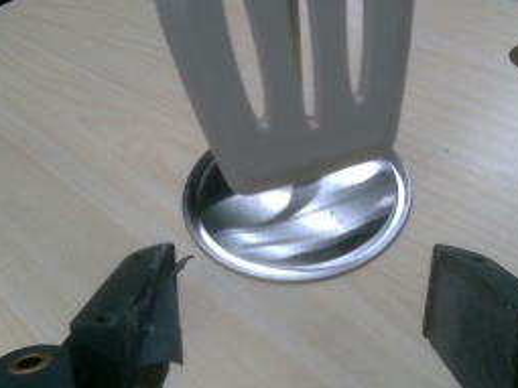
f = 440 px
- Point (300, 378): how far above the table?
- It's 0.0 cm up.
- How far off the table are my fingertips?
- The tips are 12.1 cm up.
